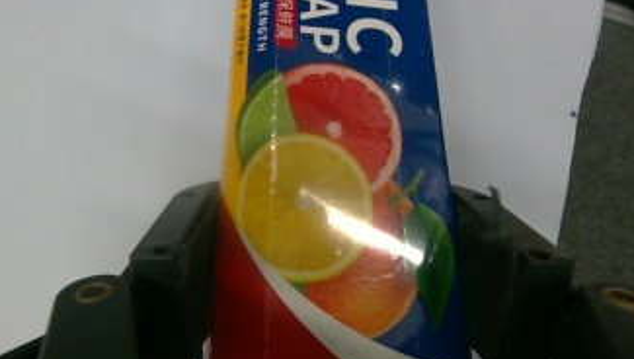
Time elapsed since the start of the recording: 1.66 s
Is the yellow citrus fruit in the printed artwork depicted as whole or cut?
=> The yellow citrus fruit is depicted as cut.
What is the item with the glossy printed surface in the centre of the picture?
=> A box of plastic wrap
How far off is the point at (554, 207) from whoever took this picture? Round it. Tell me briefly.
=> 0.18 m from the camera.
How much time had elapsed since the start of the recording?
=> The elapsed time was 1.66 s.
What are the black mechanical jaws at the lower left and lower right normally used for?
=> Gripping objects
Depth of the box at (332, 176) from the viewer? Round it. Tell me briefly.
=> It's about 0.08 m away.
